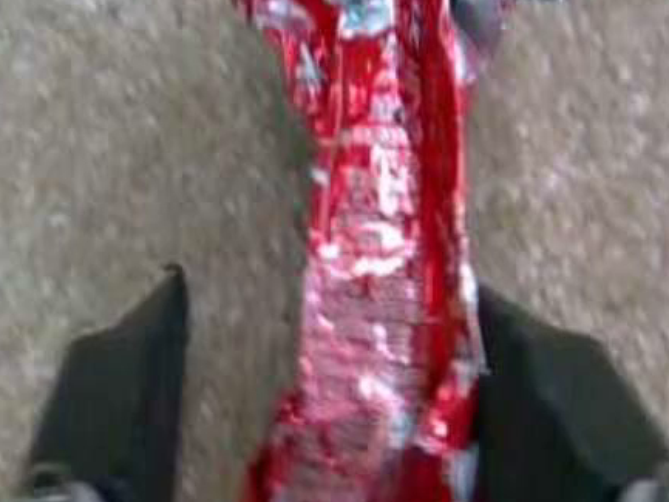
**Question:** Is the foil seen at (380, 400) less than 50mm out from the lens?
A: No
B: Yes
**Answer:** A

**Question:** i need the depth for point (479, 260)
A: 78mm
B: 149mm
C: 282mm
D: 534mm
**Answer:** B

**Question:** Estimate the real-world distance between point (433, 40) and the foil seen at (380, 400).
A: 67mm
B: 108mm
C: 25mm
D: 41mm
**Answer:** D

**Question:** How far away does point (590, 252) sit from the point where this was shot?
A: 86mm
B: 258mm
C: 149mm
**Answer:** C

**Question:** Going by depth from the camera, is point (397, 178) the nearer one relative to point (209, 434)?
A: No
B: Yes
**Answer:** B

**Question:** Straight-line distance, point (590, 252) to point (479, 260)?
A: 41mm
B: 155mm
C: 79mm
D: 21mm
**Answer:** D

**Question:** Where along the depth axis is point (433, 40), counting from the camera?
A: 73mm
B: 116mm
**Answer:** B

